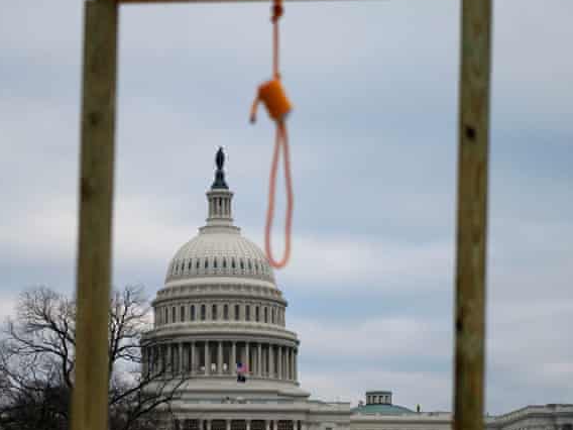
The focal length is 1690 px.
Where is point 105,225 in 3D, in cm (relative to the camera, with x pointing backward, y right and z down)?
(-1336, -144, 8)

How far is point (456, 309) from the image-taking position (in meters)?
12.9

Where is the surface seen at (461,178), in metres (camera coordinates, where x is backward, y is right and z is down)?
(-13.03, 1.35, -0.28)

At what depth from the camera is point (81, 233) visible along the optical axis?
44.1 ft

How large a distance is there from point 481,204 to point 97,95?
317 cm

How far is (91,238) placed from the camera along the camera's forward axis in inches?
527

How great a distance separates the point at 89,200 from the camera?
13366mm

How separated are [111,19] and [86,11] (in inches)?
8.7

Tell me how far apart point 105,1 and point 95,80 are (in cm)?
67

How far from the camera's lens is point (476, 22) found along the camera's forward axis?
13204 mm

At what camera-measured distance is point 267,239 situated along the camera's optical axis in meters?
12.6

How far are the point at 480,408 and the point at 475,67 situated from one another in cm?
264

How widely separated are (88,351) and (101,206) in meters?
1.16

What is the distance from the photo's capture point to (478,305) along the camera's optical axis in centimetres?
1291

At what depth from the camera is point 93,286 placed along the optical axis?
13371 millimetres

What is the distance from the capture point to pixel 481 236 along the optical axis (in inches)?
510

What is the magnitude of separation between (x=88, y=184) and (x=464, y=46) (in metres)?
3.15

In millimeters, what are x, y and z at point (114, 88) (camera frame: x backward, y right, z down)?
(-13426, -1371, -1010)
